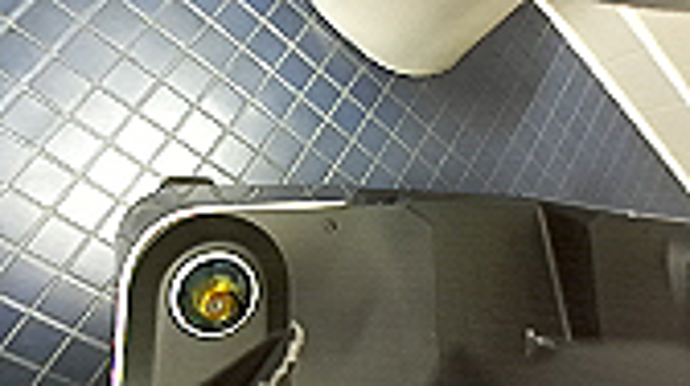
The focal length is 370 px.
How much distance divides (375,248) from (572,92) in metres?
0.772

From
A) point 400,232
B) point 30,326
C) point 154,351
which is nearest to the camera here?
point 154,351

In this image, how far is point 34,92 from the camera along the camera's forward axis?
1.473 ft

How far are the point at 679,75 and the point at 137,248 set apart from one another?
104.7cm

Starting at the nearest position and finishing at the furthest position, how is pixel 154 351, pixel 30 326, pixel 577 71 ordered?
pixel 154 351
pixel 30 326
pixel 577 71

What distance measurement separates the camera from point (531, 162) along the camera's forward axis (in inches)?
29.63

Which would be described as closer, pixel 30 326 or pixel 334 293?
pixel 334 293

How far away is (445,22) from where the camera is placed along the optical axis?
1.672ft

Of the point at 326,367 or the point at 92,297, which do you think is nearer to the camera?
the point at 326,367

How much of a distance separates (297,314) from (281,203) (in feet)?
0.257

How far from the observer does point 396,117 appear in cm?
63.0

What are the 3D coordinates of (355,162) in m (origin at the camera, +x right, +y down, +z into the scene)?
(0.024, -0.067, 0.599)

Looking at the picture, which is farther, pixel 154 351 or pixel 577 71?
pixel 577 71

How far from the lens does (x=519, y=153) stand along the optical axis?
740 millimetres

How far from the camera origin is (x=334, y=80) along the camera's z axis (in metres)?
0.590

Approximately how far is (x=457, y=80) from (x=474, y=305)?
47.4cm

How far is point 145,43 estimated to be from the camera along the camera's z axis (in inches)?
19.43

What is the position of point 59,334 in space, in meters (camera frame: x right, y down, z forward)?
(-0.342, 0.161, 0.446)

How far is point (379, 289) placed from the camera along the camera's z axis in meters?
0.280

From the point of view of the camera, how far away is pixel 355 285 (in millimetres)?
273

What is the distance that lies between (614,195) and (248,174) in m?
0.837

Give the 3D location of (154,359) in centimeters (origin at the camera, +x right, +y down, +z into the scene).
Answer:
(-11.0, 9.2, 21.6)

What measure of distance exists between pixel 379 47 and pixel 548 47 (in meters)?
0.445
